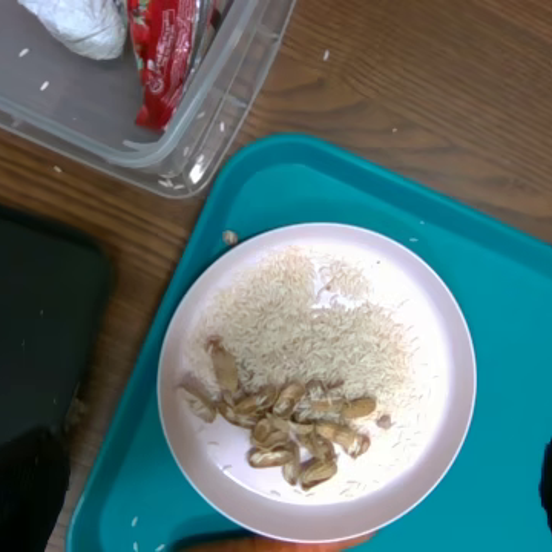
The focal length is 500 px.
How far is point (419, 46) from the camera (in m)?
0.32
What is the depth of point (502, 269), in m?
0.32
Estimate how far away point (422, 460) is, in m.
0.30
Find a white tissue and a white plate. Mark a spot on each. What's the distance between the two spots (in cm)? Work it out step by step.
White tissue: pixel (85, 23), depth: about 25.1 cm
White plate: pixel (285, 515), depth: about 29.5 cm
Difference across the image: about 28.9 cm
Depth difference = 29.5 - 25.1 = 4.4 cm
Distance = sqrt(difference across the image^2 + depth difference^2) = sqrt(28.9^2 + 4.4^2) = 29.2 cm
